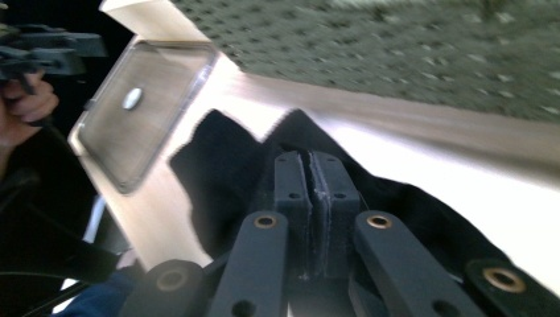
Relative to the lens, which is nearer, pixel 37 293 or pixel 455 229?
pixel 455 229

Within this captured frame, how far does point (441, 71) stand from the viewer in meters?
0.131

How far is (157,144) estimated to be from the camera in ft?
1.035

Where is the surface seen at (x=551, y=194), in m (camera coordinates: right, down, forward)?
(0.109, 0.015, 0.115)

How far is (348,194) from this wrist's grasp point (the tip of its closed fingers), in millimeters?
37

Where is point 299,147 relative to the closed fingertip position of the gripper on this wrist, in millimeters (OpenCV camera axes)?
(4, -13, 75)

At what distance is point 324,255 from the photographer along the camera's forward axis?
0.261 feet

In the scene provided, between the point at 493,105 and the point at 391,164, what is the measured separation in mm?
53

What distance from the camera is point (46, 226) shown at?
469 millimetres

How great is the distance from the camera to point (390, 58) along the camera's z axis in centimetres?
14.2

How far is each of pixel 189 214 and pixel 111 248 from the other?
5.040ft

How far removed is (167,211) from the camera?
0.859 ft

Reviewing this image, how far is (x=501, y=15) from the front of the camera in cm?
9.2

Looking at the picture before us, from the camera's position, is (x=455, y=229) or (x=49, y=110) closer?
(x=455, y=229)

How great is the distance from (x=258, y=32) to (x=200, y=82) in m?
0.151

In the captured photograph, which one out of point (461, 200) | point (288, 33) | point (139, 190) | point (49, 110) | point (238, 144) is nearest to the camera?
point (461, 200)

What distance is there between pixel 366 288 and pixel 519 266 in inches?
3.54

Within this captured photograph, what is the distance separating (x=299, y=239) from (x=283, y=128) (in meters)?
0.134

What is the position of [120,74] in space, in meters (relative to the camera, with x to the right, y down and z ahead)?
(-0.283, -0.148, 0.508)

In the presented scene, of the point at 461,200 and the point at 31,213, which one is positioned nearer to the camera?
the point at 461,200

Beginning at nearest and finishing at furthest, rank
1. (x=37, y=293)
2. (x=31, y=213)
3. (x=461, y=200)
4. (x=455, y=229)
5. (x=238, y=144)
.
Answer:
(x=455, y=229), (x=461, y=200), (x=238, y=144), (x=31, y=213), (x=37, y=293)

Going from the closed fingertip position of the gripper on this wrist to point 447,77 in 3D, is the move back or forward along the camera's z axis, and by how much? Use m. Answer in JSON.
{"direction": "forward", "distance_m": 0.020}

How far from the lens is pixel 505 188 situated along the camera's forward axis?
0.124 meters

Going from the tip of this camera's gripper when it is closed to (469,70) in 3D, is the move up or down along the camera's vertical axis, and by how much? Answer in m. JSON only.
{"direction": "up", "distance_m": 0.043}

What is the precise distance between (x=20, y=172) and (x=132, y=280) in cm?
25.2

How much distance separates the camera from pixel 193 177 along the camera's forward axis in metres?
0.237

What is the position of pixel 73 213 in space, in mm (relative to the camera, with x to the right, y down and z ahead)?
(-979, 266, 1351)
